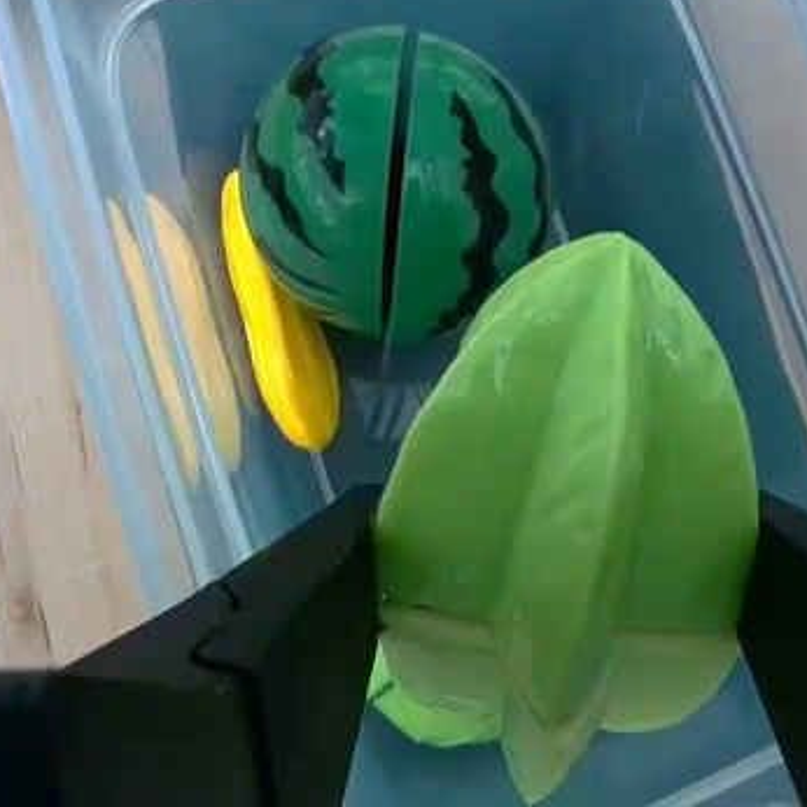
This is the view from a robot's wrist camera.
In the wrist cam view, is the green starfruit at x=570, y=493 up or down from where the gripper points, and by how much? Report lengths in inches.
Answer:
up by 0.6 inches
Guess how far the green starfruit at x=570, y=493 is from the lens. Report lengths in inches.
Answer:
3.4 inches
